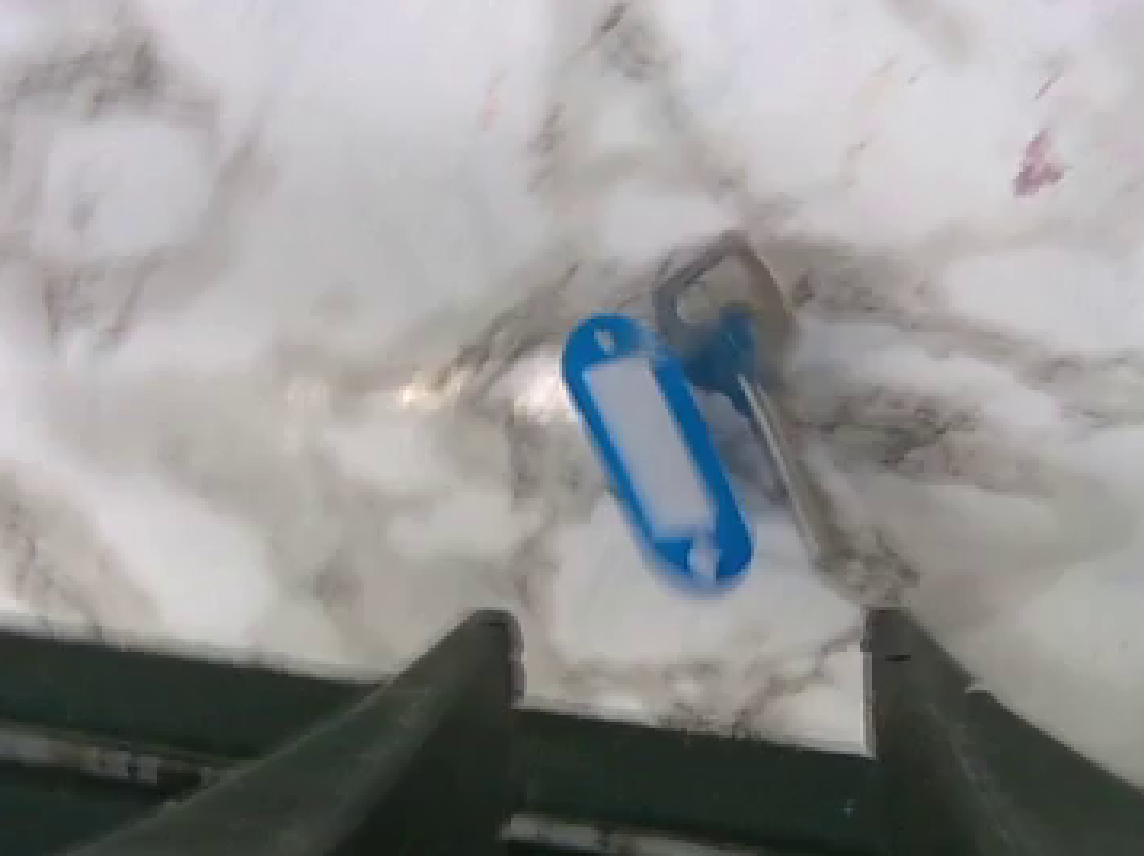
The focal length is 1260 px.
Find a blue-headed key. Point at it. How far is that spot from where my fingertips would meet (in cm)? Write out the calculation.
Where the fingertips would meet: at (688, 646), depth ≈ 14.9 cm
Blue-headed key: at (627, 391), depth ≈ 21.0 cm
Forward = object depth - fingertip depth = 21.0 - 14.9 = 6.1 cm
Right of the fingertips ≈ -1.3 cm
Down from the fingertips ≈ -3.4 cm
Total distance = √(forward² + right² + down²) = √(6.1² + (-1.3)² + (-3.4)²) = 7.1 cm
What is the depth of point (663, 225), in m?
0.212
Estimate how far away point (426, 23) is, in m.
0.209
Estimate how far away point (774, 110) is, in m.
0.203
